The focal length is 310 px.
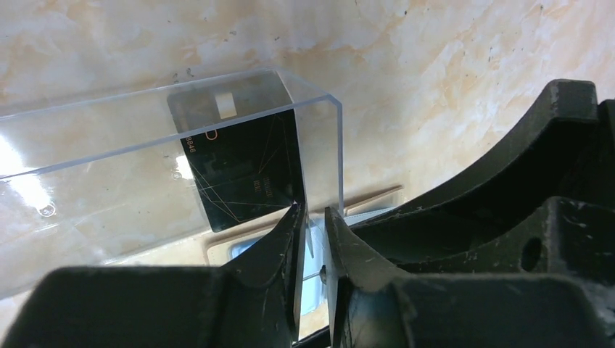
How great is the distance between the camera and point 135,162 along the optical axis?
0.518ft

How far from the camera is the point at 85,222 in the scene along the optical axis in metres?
0.161

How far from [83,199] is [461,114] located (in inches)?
10.12

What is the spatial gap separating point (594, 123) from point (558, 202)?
33 millimetres

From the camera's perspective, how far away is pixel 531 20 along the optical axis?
0.231 m

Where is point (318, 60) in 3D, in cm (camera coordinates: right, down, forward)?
(0.3, -6.3, 17.4)

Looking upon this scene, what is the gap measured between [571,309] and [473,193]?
0.084 metres

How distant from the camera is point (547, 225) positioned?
0.062 meters

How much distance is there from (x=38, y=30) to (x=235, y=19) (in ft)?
0.250

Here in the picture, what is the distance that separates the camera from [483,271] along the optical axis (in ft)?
0.268

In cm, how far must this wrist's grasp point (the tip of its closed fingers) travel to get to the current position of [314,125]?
6.6

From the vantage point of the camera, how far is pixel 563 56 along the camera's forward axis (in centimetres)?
26.8

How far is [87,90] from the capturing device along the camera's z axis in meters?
0.135

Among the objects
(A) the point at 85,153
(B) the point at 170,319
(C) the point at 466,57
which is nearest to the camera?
(B) the point at 170,319

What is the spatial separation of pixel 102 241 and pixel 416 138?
0.706 ft

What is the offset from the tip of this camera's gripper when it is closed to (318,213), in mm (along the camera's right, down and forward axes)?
(4, 10, 81)

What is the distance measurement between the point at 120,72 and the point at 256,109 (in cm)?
6.4

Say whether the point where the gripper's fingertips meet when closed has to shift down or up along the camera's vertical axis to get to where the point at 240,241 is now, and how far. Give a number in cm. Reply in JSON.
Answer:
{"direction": "down", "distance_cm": 2.6}

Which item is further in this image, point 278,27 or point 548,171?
point 278,27

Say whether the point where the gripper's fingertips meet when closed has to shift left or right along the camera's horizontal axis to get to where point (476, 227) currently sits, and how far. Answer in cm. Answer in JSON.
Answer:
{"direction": "right", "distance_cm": 6.3}

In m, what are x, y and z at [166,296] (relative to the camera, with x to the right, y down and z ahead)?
(-0.015, 0.013, 0.032)

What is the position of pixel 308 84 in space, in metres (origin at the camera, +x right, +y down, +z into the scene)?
(-0.002, -0.051, 0.178)

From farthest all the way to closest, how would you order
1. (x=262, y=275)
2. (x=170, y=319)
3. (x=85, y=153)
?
(x=85, y=153) > (x=262, y=275) > (x=170, y=319)

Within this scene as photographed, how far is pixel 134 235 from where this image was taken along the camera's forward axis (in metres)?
0.176

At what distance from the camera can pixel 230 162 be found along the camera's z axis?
0.175 m

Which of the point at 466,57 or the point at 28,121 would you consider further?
the point at 466,57

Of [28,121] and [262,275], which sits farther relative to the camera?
[28,121]
